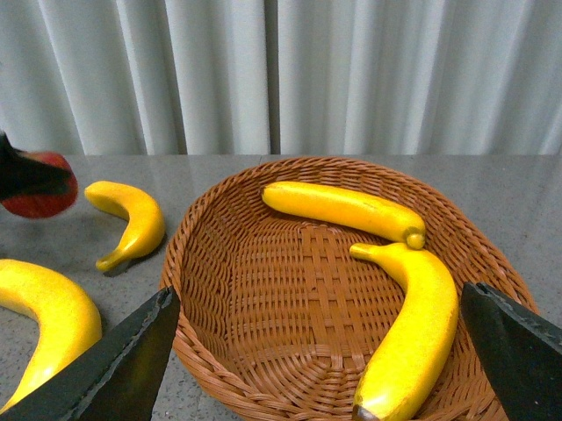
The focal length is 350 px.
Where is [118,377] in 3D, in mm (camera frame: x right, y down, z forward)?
(-33, 33, 70)

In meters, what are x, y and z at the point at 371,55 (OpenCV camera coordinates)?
(0.145, -0.256, 0.559)

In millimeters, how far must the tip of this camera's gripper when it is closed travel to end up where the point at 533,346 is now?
53

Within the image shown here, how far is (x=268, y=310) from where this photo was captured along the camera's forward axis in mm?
288

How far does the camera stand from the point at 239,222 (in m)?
0.380

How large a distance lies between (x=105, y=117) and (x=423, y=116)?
55.9 cm

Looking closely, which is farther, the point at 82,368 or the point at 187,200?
the point at 187,200

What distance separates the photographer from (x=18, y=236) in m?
0.410

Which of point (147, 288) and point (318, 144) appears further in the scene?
point (318, 144)

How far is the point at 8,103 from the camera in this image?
0.605 metres

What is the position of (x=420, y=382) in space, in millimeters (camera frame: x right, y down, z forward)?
(78, 94, 195)

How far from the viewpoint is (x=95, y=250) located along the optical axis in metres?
0.383

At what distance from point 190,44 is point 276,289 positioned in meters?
0.436

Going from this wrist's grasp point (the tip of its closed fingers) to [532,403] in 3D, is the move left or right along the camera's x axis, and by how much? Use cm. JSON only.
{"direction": "right", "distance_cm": 4.8}

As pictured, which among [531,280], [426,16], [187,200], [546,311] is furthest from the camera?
[426,16]

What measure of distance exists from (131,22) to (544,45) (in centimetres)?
65.0

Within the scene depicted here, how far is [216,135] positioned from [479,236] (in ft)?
1.585

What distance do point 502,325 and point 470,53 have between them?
62.1 centimetres

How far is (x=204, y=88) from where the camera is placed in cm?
59.2

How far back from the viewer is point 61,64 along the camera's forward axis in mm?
547

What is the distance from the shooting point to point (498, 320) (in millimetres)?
84

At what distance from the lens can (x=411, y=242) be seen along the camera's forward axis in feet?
1.041

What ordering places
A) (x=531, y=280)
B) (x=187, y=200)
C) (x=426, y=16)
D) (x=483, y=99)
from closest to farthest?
(x=531, y=280) < (x=187, y=200) < (x=426, y=16) < (x=483, y=99)

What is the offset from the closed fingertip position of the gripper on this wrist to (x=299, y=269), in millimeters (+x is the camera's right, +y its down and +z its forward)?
(9, 30, 232)

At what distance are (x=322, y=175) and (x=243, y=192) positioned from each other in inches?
4.08

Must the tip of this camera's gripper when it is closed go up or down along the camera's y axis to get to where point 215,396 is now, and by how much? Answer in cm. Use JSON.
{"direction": "down", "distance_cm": 6.8}
